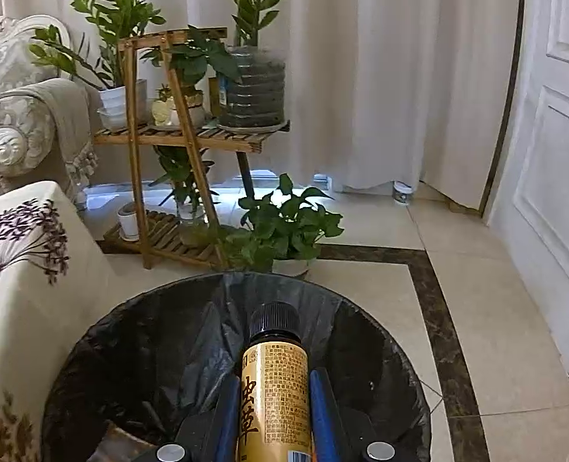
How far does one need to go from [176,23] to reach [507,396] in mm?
1700

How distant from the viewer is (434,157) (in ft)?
4.971

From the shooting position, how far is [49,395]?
0.200 metres

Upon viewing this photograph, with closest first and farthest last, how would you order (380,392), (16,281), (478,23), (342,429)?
(342,429) → (16,281) → (380,392) → (478,23)

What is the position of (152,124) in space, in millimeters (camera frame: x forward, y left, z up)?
(944, 367, 315)

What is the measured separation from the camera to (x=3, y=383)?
0.464 feet

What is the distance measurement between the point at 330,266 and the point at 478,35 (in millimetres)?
1136

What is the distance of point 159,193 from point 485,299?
4.235ft

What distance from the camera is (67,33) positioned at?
1208 mm

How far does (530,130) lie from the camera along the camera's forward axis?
1.129 metres

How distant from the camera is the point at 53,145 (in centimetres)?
89.4

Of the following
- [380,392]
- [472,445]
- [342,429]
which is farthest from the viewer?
[472,445]

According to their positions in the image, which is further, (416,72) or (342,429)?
(416,72)

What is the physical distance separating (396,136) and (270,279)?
134.6cm

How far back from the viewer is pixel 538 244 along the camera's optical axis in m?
1.091

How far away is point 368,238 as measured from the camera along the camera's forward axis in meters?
1.362

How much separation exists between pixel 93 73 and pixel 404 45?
1123 millimetres

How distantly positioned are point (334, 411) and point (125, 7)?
1.140 metres

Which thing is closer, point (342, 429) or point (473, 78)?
point (342, 429)

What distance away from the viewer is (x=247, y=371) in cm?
11.2

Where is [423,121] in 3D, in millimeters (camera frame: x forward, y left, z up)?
(1416, -587, 486)

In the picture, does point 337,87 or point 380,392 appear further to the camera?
point 337,87

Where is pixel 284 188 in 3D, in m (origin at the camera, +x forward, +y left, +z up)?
(1.058, 0.000, 0.128)
